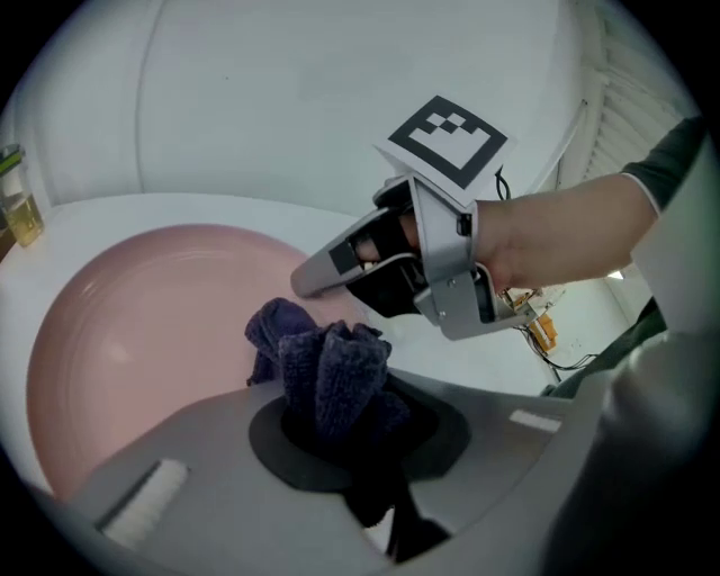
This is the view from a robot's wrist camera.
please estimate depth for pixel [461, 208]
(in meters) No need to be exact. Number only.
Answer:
0.07
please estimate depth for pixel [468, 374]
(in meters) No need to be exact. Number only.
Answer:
0.21
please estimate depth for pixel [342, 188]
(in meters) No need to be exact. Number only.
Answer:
0.40
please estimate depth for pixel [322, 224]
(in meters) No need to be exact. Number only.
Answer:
0.32
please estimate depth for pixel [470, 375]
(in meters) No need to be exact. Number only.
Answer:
0.21
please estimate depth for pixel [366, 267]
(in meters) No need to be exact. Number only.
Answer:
0.11
